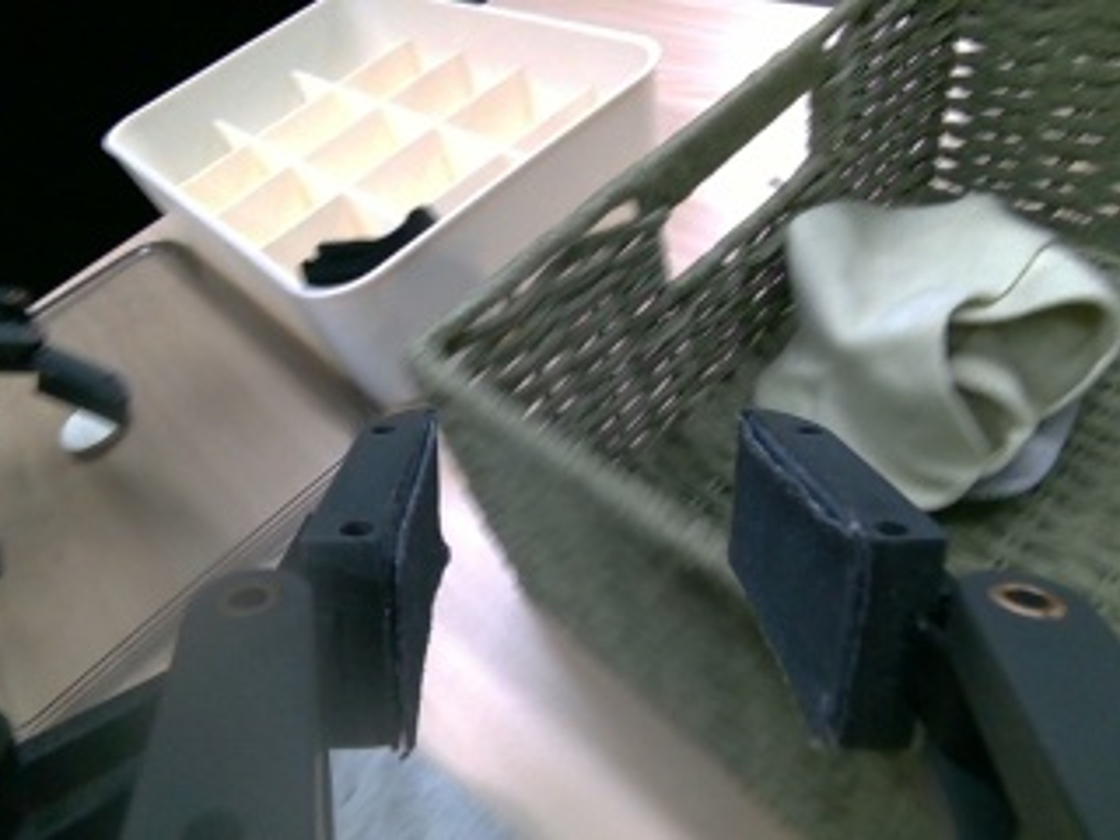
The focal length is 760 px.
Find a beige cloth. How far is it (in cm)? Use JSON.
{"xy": [957, 341], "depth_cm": 22.0}
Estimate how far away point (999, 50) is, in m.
0.28
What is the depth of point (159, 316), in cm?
44.7
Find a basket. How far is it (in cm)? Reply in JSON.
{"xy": [1055, 103], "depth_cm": 27.8}
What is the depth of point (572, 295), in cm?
21.1
